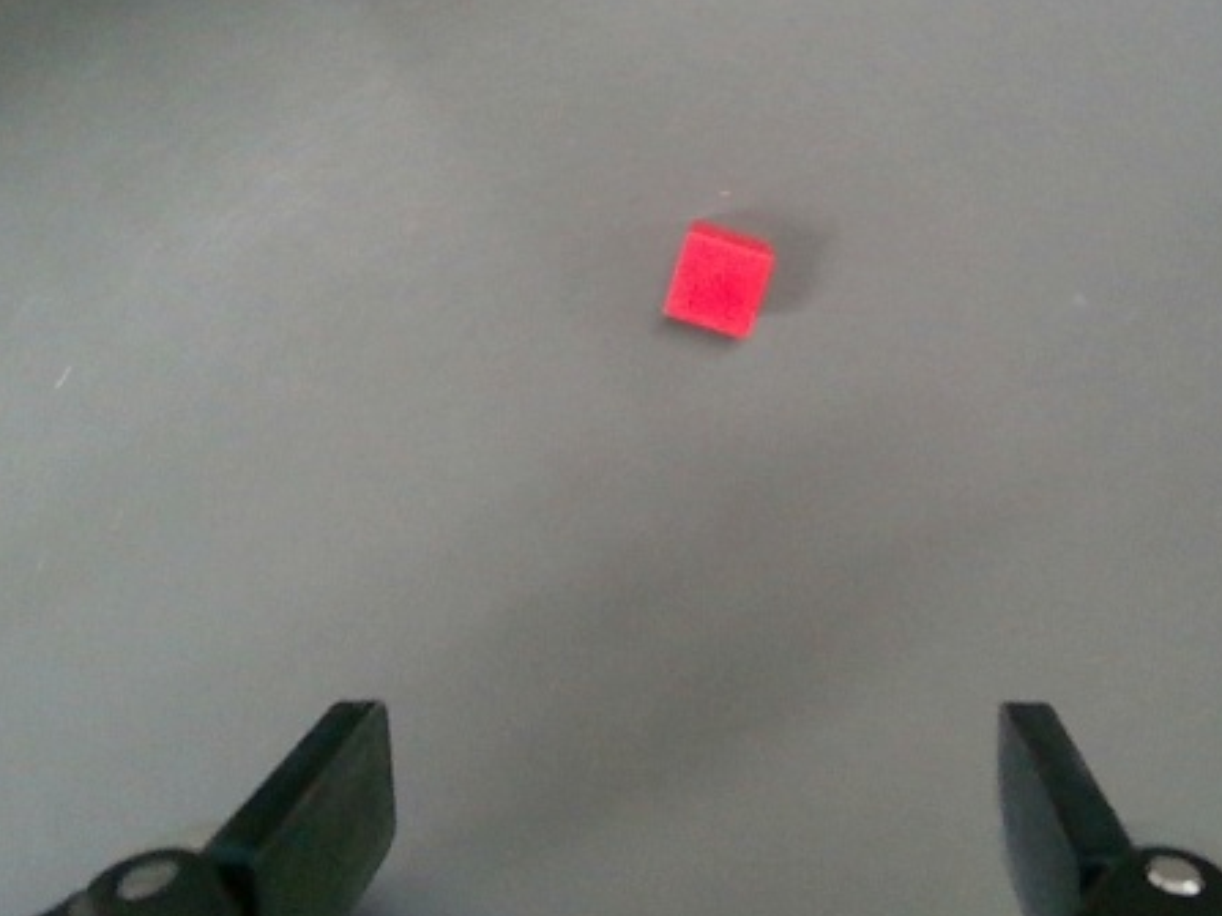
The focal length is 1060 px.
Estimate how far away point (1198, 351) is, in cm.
47.1
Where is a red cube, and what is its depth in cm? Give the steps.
Pixel: (720, 272)
Opposite edges: (704, 325), (735, 232)
Apparent size = √((735 - 704)² + (325 - 232)²) = 98 px
Physical size ≈ 4.0 cm
Distance = focal length · physical size / apparent size = 1060 · 4.0 / 98 = 43.3 cm
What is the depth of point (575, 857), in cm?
53.0
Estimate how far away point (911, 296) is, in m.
0.47
